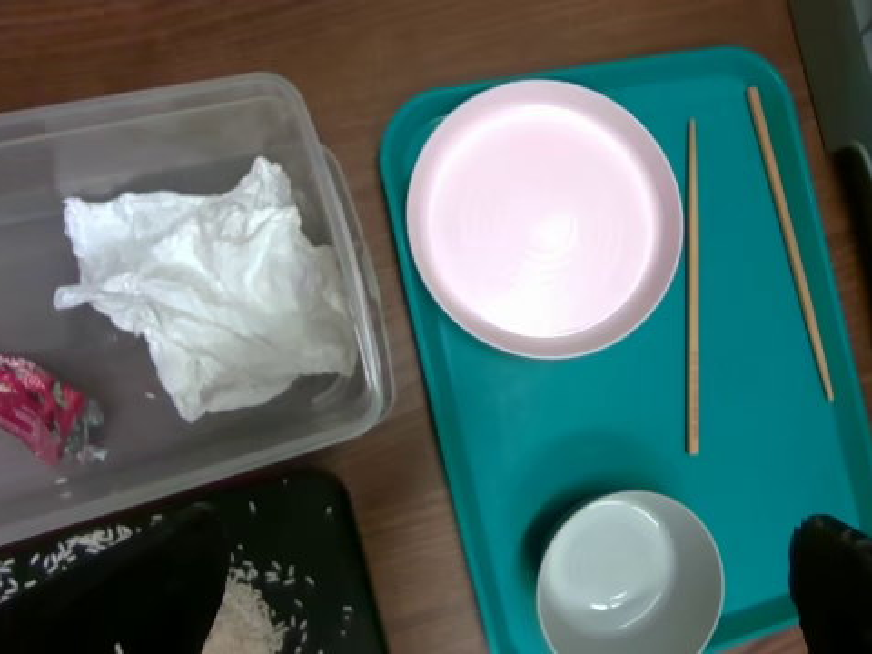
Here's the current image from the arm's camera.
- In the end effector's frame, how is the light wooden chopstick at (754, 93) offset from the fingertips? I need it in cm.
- 18.2 cm right / 3.7 cm up / 40.4 cm forward
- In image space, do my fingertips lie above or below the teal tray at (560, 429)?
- below
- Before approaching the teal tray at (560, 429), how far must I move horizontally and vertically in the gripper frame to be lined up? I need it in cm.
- 3.3 cm right / 16.8 cm down
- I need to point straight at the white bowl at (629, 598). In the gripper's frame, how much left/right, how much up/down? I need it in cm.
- 8.0 cm right / 26.9 cm down
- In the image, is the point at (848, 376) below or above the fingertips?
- above
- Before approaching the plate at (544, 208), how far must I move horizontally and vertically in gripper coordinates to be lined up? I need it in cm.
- 2.2 cm right / 3.3 cm down
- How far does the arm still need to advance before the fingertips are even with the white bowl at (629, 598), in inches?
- 8.2 in
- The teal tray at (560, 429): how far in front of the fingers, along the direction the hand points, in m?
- 0.262 m
